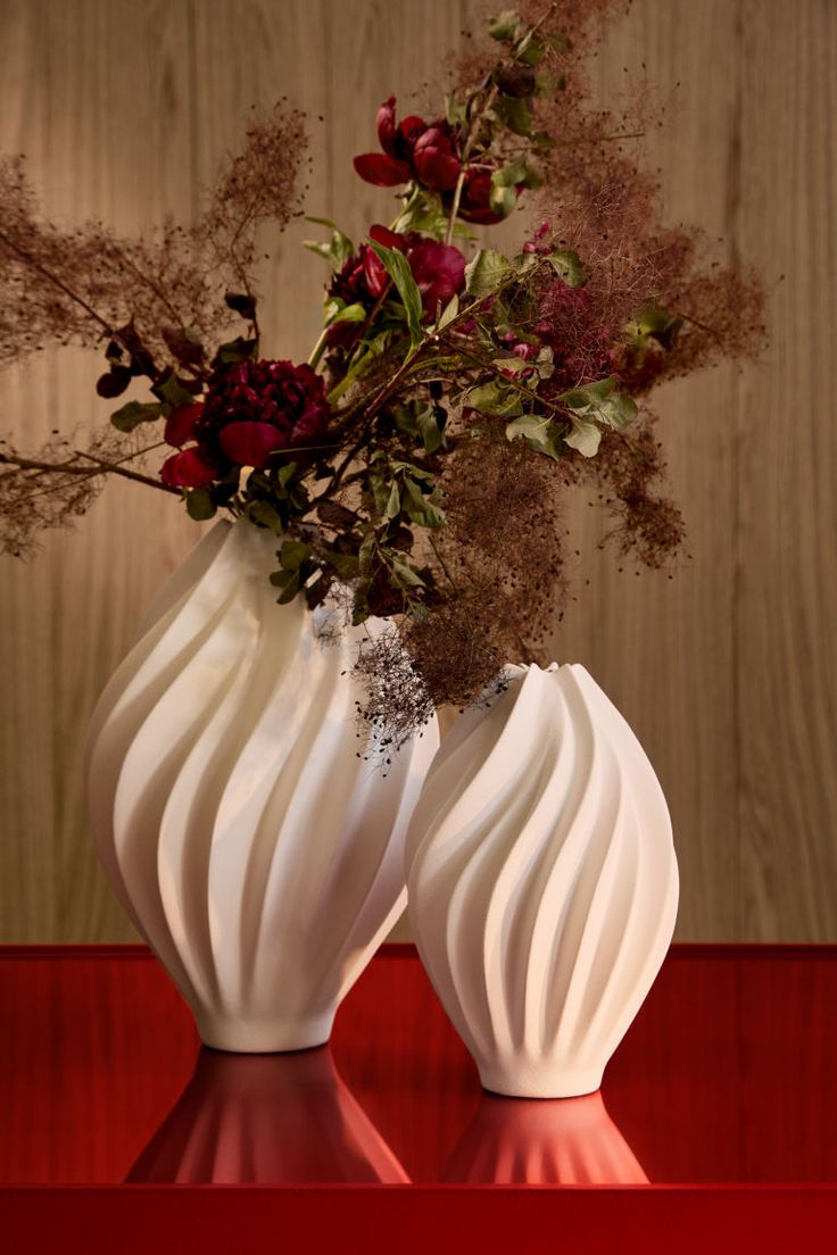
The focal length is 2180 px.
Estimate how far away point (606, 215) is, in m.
1.18
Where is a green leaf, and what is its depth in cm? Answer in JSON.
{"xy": [403, 287], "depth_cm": 118.1}
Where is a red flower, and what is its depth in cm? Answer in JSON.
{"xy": [245, 421], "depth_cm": 125.8}
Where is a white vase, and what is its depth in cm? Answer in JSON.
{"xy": [249, 800], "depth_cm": 125.6}
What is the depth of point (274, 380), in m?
1.26
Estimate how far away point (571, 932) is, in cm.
117.1
